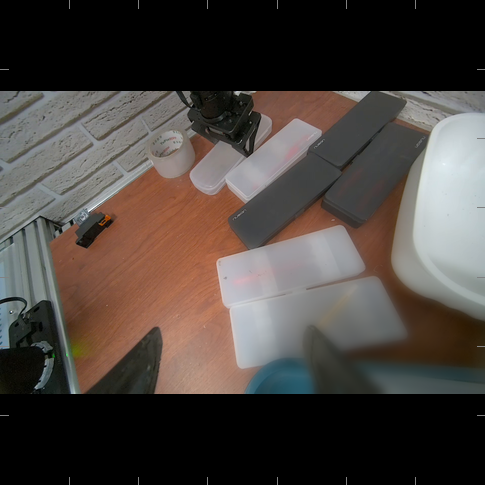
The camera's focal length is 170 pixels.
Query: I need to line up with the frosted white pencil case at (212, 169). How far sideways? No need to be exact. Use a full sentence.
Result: Taken left-right from the claw, the frosted white pencil case at (212, 169) is located 5 centimeters to the left.
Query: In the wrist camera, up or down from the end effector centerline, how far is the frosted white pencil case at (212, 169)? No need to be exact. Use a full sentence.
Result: In end-effector coordinates, the vertical delta from the gripper's pointing axis to the frosted white pencil case at (212, 169) is 5 centimeters up.
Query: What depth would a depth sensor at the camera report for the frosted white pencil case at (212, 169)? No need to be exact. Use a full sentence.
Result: The range from the camera to the frosted white pencil case at (212, 169) is 35 centimeters.
